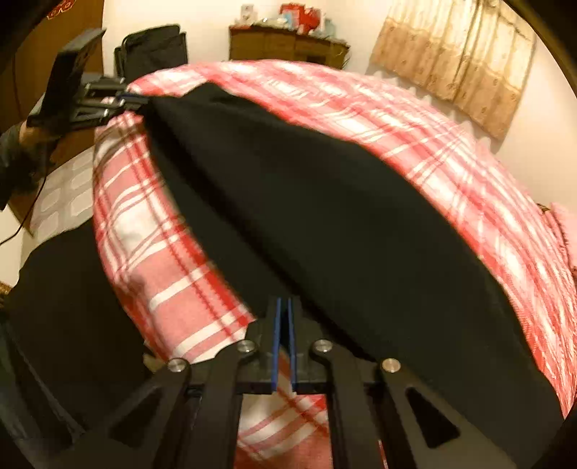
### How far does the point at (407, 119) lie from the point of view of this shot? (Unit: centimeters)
Roughly 41.6 cm.

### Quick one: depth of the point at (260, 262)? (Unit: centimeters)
Roughly 14.4 cm.

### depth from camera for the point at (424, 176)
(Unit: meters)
Roughly 0.240 m.

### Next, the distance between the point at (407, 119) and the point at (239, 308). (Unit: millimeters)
Roughly 566 mm.

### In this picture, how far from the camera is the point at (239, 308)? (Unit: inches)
Roughly 5.3 in.

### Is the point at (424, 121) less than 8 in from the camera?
No.

